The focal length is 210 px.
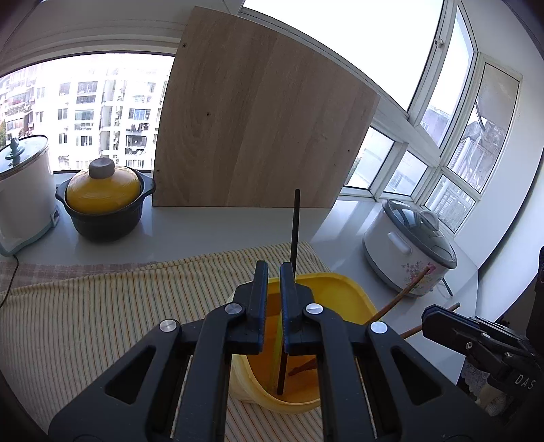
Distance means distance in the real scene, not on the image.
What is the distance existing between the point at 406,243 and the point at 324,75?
417 mm

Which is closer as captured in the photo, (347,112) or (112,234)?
(112,234)

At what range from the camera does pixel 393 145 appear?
84.2 centimetres

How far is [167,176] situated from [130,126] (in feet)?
0.548

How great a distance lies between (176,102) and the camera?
30.7 centimetres

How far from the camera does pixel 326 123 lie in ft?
1.582

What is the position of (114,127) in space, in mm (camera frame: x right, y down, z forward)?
(-357, -196, 342)

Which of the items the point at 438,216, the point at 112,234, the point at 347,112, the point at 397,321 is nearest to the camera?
the point at 112,234

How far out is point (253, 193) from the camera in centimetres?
51.1

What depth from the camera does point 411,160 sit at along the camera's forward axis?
1047 mm

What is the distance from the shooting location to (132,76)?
0.293 metres

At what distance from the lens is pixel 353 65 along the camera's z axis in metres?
0.504

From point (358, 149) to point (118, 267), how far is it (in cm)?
67.5

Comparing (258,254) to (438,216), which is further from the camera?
(438,216)

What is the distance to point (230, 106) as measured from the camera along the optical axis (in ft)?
1.171

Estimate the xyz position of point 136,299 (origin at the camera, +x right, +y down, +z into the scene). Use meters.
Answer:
(-0.190, 0.118, 0.230)

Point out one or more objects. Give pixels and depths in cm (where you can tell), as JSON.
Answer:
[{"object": "floral rice cooker", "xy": [411, 252], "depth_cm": 37.4}, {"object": "worktop", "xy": [204, 228], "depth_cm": 41.0}, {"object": "yellow-lidded pot", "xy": [104, 201], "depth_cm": 24.4}, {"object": "wooden board", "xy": [258, 119], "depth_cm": 40.0}, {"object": "striped cloth", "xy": [102, 306]}, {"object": "black chopstick", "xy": [295, 224]}]

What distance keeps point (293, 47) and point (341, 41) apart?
0.875ft
